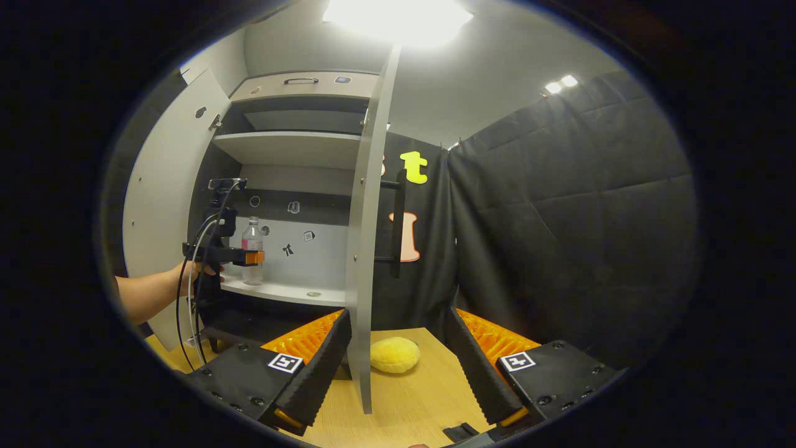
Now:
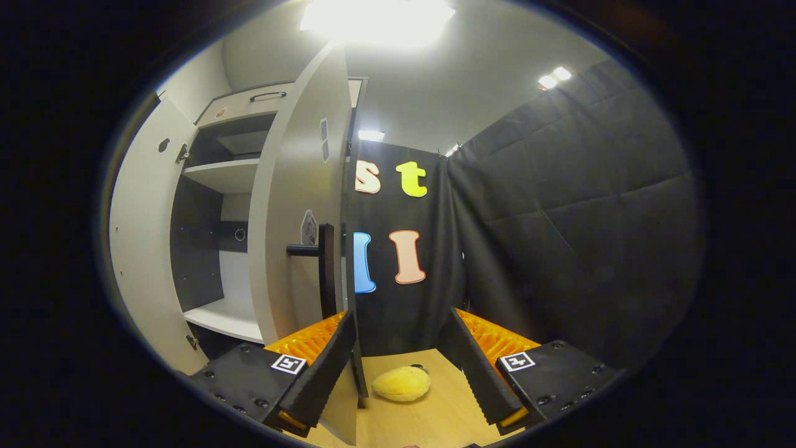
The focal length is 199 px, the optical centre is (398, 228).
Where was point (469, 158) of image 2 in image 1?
[469, 153]
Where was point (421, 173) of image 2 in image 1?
[423, 162]
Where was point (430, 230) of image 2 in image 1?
[427, 215]
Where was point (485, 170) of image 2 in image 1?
[482, 164]
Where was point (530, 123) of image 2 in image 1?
[528, 125]
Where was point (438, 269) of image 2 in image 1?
[431, 251]
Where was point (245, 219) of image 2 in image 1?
[263, 188]
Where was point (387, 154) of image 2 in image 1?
[392, 143]
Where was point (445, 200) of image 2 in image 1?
[443, 188]
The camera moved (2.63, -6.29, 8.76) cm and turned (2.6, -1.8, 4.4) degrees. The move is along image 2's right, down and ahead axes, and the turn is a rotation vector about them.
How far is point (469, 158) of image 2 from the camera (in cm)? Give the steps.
In image 1: (469, 153)
Lens distortion: too large to triangulate
Depth ≈ 107.2 cm
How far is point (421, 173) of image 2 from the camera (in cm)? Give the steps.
In image 1: (423, 162)
Lens distortion: too large to triangulate
Depth ≈ 119.5 cm
